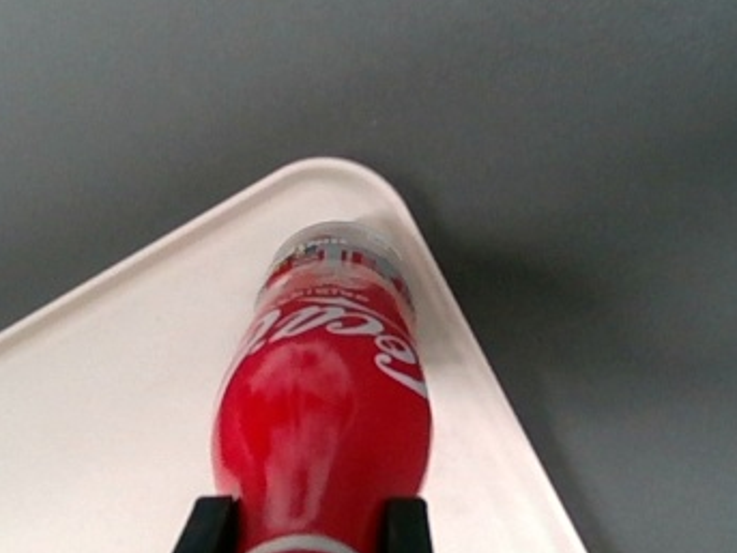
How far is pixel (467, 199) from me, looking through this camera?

It's roughly 29.5 cm from the lens.

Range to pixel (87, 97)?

Pixel (87, 97) sits about 31.8 cm away.

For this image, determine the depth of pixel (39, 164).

It's about 32.3 cm away.

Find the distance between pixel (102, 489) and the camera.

Around 32.2 cm.

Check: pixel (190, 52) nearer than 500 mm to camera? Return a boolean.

True

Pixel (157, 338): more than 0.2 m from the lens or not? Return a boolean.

True

